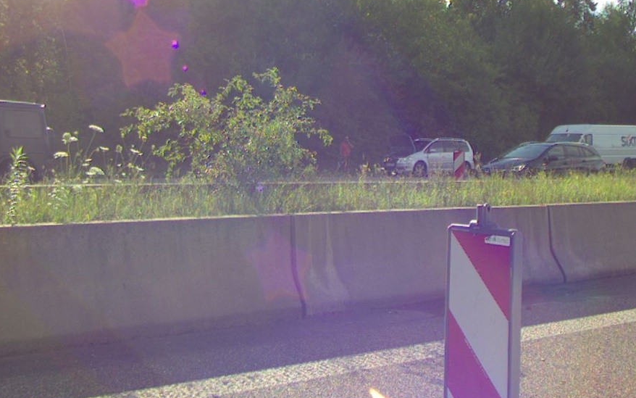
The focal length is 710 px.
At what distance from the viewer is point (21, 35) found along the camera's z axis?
2588 centimetres

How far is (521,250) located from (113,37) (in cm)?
2286

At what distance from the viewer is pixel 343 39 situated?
3143cm

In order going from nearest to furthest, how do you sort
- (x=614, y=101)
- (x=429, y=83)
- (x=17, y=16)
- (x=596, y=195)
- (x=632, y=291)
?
(x=632, y=291) < (x=596, y=195) < (x=17, y=16) < (x=429, y=83) < (x=614, y=101)

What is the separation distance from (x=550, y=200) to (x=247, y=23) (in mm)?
24981

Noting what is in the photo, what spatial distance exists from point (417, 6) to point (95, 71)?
55.2ft

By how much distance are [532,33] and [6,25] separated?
99.2 ft

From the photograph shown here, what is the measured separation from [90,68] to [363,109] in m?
13.6

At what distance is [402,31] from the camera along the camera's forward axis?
34.0 metres

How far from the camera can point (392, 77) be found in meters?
33.0

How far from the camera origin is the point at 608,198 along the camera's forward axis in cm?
918

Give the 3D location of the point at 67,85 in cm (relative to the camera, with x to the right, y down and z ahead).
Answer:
(-1003, -431, 2731)

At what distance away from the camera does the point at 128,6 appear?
29.5 m

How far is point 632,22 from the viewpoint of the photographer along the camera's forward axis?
82.7m

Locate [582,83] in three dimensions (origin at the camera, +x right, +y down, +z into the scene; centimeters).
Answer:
(1559, -672, 4416)

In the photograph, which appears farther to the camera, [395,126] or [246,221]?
[395,126]

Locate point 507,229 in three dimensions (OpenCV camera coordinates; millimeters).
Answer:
(2013, 300, 8060)

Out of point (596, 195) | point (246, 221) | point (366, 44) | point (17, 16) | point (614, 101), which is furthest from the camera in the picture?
point (614, 101)

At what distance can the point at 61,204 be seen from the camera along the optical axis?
5.58 meters

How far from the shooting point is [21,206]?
5.59 metres

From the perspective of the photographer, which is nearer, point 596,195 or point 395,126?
point 596,195

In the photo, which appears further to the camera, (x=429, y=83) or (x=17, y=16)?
(x=429, y=83)

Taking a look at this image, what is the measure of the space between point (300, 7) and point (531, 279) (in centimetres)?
2815
